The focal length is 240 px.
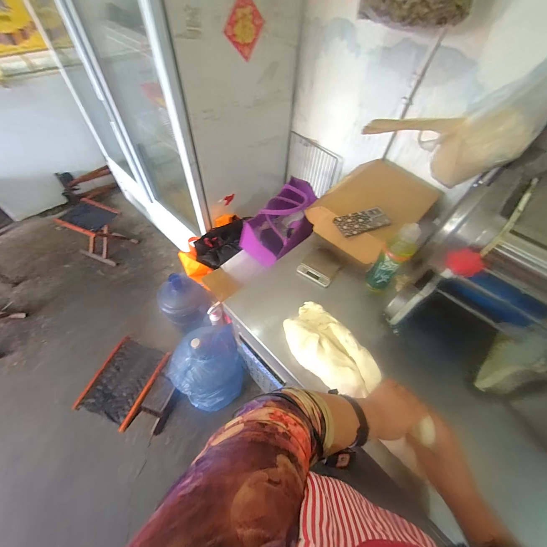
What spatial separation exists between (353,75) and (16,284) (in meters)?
2.178

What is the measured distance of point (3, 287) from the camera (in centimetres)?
158.6

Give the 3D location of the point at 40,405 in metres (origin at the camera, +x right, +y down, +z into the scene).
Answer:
(-1.181, 0.666, 1.235)

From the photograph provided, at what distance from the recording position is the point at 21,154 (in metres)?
1.632

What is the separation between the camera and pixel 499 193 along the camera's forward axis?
400 millimetres

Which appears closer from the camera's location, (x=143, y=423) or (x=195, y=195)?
(x=195, y=195)

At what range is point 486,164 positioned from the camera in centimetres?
44.4

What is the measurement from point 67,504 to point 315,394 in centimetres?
133.9

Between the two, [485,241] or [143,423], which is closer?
[485,241]

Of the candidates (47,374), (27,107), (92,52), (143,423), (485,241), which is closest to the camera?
(485,241)

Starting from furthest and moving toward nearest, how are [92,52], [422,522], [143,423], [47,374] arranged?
[47,374]
[143,423]
[92,52]
[422,522]

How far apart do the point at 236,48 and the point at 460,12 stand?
0.583m

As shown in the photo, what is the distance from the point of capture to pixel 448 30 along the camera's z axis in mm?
643

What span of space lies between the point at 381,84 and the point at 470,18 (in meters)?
0.236

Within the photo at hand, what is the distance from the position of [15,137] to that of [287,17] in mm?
1866

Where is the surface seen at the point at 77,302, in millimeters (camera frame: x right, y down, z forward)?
(-1244, 187, 1544)

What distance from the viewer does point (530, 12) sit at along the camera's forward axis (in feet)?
1.707

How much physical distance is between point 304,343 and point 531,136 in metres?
0.545

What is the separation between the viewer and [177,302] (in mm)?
1168

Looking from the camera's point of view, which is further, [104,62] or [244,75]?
[104,62]

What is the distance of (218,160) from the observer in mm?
985

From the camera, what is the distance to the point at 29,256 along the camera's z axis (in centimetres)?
166.2

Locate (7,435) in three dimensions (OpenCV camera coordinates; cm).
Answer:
(-126.2, 76.8, 115.5)
